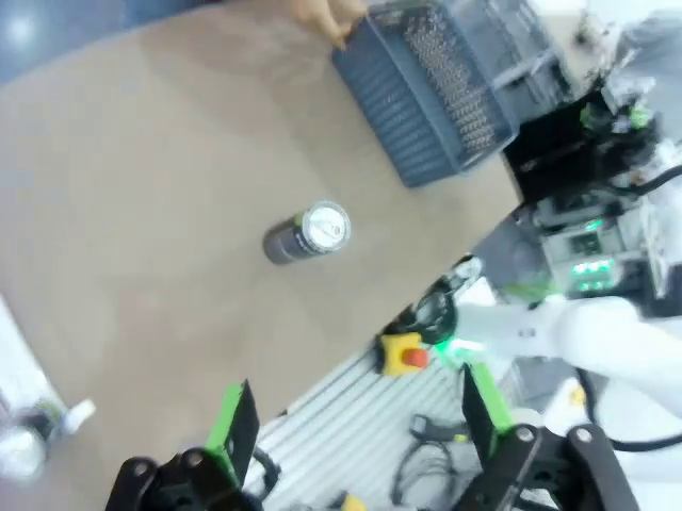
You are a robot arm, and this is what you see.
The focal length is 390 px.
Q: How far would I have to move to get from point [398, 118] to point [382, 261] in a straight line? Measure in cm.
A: 22.6
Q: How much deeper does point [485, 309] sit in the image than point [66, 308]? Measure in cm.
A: 43.6
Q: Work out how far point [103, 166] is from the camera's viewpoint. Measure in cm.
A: 41.2
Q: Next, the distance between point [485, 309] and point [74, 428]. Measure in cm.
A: 78.9
